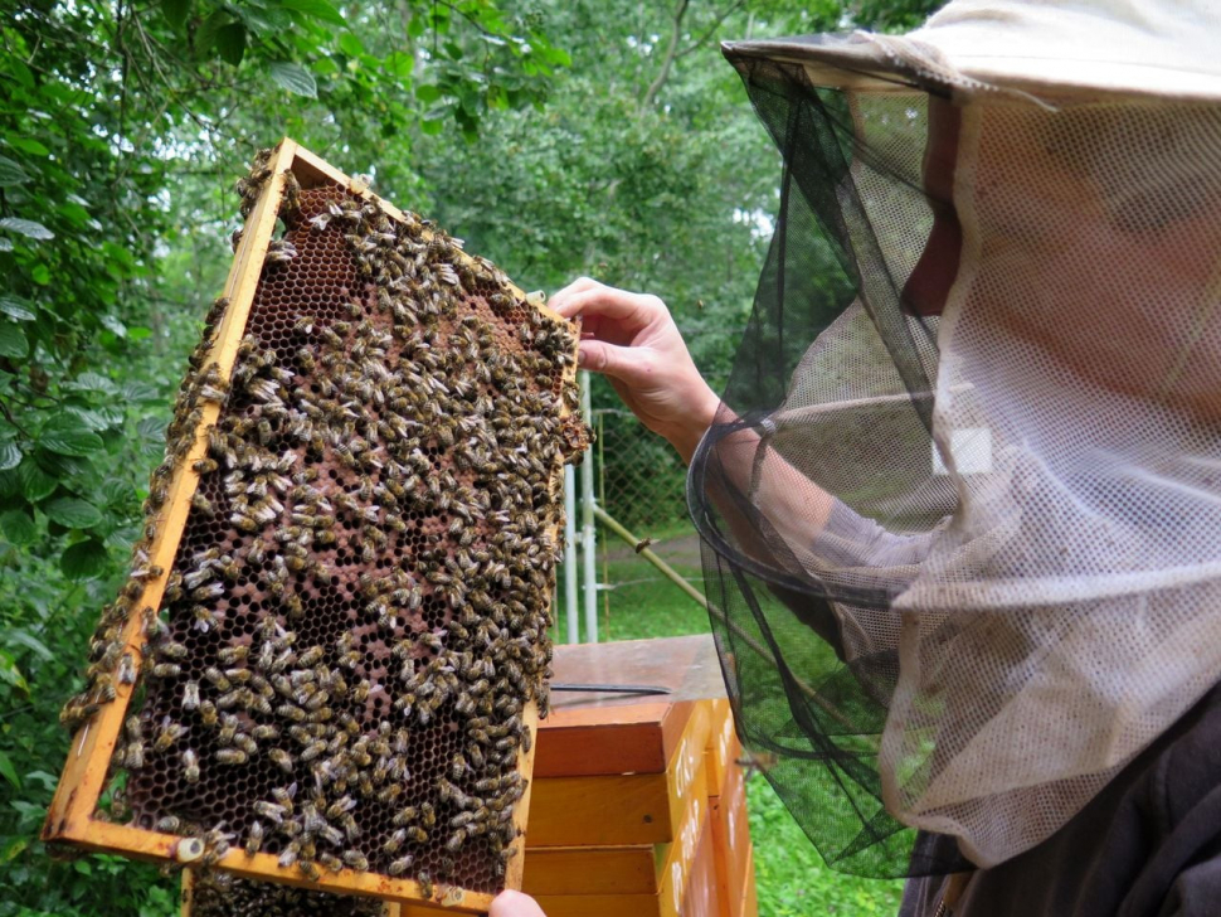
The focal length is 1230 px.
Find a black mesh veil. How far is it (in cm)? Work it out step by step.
Location: (739, 551)
Endpoints: (821, 853), (827, 91)
Size in the image = sqrt((827 - 821)^2 + (853 - 91)^2) = 762 px
Physical size: about 38.0 cm
Depth = focal length * physical size / size in the image = 1230 * 38.0 / 762 = 61.3 cm
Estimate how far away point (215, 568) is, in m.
0.598
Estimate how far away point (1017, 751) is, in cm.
52.0
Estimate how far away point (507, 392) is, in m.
0.765
